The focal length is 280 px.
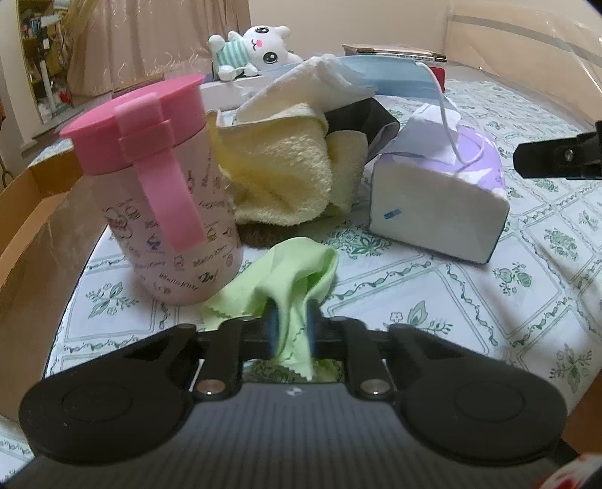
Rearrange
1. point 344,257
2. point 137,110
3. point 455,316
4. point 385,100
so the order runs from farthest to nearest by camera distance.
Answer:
point 385,100 > point 344,257 > point 455,316 > point 137,110

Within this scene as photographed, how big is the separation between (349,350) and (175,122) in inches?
4.73

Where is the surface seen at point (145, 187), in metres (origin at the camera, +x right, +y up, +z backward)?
(-0.068, 0.023, -0.114)

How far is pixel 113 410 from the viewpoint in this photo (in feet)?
0.144

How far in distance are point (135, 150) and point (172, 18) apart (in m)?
2.183

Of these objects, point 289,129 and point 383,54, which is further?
point 383,54

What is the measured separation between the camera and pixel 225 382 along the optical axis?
0.203 ft

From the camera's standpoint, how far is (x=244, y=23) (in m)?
1.278

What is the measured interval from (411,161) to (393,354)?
0.417 ft

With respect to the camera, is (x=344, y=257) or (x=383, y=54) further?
(x=383, y=54)

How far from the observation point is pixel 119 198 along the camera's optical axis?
0.411 feet

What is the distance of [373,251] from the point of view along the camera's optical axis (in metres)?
0.202

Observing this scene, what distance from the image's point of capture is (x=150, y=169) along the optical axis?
0.370 ft

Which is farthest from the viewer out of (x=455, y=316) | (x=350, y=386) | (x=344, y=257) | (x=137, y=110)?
(x=344, y=257)

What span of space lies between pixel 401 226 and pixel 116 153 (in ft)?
0.606

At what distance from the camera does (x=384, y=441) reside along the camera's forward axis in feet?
0.137

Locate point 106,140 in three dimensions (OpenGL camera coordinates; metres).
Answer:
(-0.085, 0.044, -0.102)

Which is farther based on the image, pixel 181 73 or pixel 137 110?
pixel 181 73

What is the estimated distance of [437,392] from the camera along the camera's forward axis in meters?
0.052

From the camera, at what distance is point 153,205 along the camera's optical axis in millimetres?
118

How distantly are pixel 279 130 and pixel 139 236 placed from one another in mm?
106

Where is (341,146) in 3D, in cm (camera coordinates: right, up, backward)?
(3.4, 6.5, -19.0)
